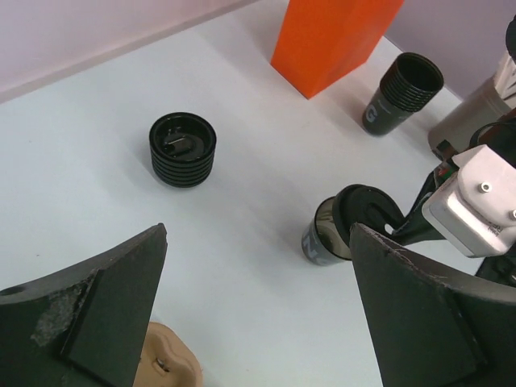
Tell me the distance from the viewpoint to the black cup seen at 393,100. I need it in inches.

20.7 in

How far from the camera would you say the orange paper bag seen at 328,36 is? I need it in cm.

50.8 cm

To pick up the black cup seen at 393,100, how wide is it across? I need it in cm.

7.7 cm

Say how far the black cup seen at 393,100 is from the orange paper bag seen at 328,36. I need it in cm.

15.0 cm

